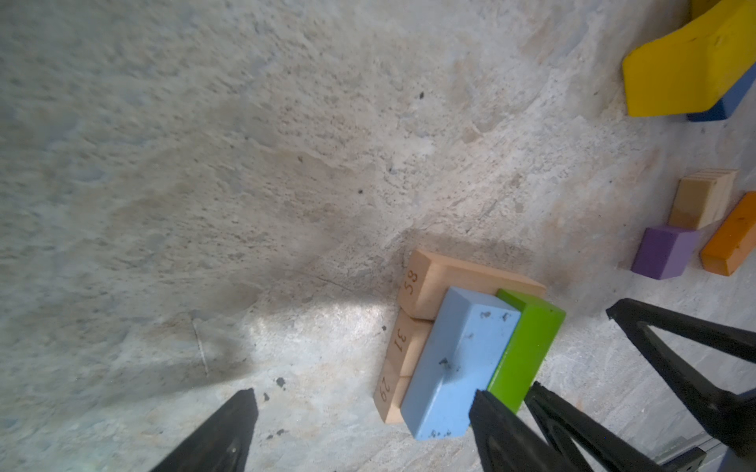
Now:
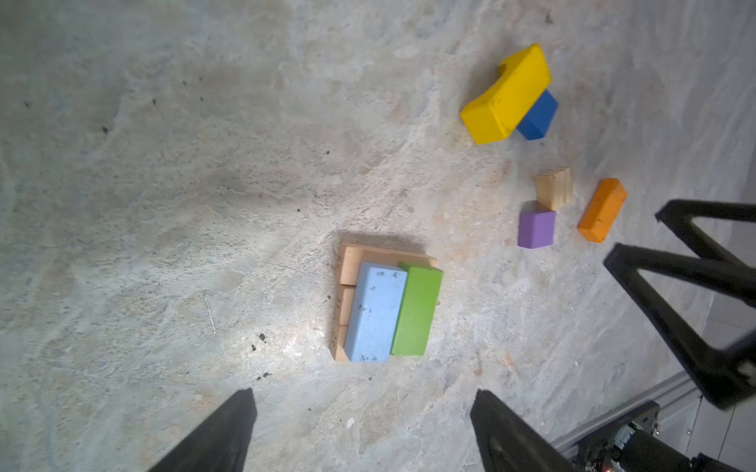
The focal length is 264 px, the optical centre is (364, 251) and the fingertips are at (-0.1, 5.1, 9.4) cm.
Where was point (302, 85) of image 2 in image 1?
out of view
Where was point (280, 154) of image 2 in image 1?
[344, 85]
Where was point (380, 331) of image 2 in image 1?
[464, 396]
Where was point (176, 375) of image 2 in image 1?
[142, 436]
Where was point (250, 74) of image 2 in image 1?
out of view
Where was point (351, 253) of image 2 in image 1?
[435, 272]
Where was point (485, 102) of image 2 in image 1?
[700, 40]
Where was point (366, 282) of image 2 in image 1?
[462, 326]
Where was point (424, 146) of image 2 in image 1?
[561, 109]
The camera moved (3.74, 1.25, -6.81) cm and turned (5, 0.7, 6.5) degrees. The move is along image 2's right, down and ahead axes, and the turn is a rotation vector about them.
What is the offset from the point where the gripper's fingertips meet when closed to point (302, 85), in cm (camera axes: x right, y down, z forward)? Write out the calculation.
Same point in image 1: out of view, so can't triangulate
Estimated depth: about 15.6 cm
Right of the camera: about -3.7 cm
Down from the camera: about -9.2 cm
Offset = (right, down, depth) - fingertips = (-3.7, -9.2, 15.6) - (-0.1, 5.1, 9.4) = (-3.6, -14.3, 6.2) cm
If I closed now, would that point be between the fingertips? no
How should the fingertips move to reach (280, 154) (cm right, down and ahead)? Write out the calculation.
Same point in image 1: (344, 85)
Lens distortion: small
With the camera's turn undone = (344, 85) rotated by (-5, -0.7, -6.5) degrees = (325, 119)
Parallax in x = 325 - 280 = 45 px
Pixels from centre = 325 - 364 = -39 px
Depth = (focal length * move right - pixels from centre * move ahead) / parallax = (264 * 3.74 - (-39) * (-6.81)) / 45 = (987.36 - 265.59) / 45 = 721.77 / 45 = 16.0 cm
Right of the camera: about -5.1 cm
Down from the camera: about -5.5 cm
Offset = (right, down, depth) - fingertips = (-5.1, -5.5, 16.0) - (-0.1, 5.1, 9.4) = (-5.0, -10.6, 6.6) cm
If I closed now, would that point be between the fingertips? no
